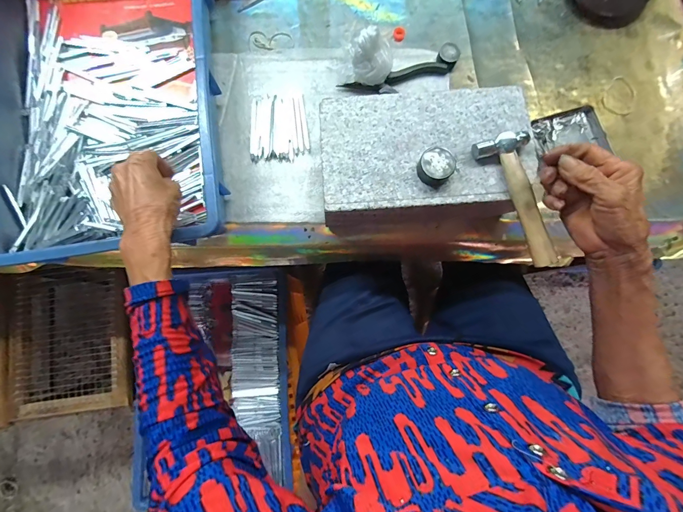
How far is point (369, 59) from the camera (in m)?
0.406
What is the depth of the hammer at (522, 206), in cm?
34.0
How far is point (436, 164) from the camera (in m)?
0.338
